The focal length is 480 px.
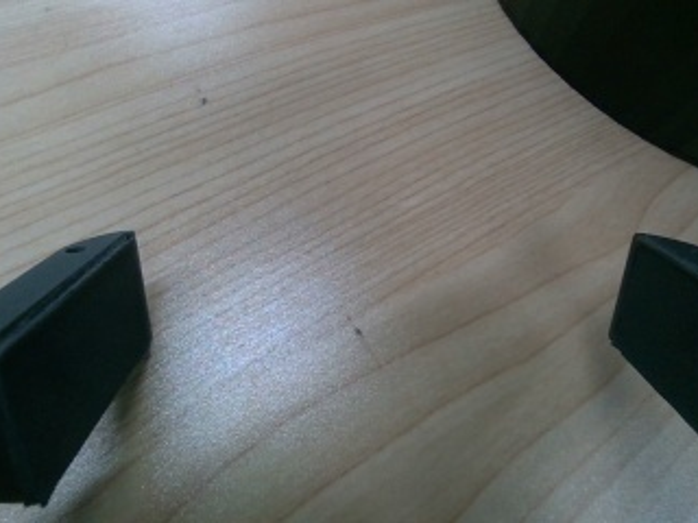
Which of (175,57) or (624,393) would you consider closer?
(624,393)

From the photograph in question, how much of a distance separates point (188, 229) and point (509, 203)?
78 millimetres

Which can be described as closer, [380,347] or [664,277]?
[664,277]

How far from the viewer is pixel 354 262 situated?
108 millimetres

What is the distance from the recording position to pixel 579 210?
0.122 metres

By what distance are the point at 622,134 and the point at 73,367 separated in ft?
0.477

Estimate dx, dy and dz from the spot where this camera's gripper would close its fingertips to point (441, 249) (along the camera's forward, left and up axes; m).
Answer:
(0.005, -0.016, -0.002)

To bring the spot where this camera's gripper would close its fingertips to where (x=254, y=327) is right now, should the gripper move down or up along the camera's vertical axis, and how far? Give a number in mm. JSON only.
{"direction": "down", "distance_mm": 19}

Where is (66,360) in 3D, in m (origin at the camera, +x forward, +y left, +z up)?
(0.064, 0.038, -0.013)

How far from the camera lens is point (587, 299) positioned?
0.367 feet

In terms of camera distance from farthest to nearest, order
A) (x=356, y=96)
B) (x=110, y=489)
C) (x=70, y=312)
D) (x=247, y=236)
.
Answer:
(x=356, y=96) → (x=247, y=236) → (x=110, y=489) → (x=70, y=312)

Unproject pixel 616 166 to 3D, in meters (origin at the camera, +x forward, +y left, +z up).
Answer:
(0.129, -0.074, 0.026)

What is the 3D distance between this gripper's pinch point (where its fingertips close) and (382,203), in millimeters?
12

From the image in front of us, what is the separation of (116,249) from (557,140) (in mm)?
114

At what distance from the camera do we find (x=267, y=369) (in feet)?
0.316

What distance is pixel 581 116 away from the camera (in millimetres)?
135

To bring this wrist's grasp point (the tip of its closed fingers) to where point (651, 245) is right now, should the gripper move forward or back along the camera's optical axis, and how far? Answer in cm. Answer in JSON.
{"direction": "back", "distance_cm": 2.8}

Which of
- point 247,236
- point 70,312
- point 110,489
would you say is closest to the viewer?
point 70,312

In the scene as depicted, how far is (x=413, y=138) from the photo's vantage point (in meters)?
0.124

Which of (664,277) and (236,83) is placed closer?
(664,277)

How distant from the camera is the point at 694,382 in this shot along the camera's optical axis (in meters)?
0.072

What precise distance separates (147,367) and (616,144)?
0.438 ft

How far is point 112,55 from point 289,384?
9.6 cm

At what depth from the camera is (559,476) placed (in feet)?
0.313

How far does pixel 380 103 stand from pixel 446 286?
5.4cm

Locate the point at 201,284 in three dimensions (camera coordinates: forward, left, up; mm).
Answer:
(101, 31, -5)

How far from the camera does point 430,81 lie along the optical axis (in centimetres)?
13.3
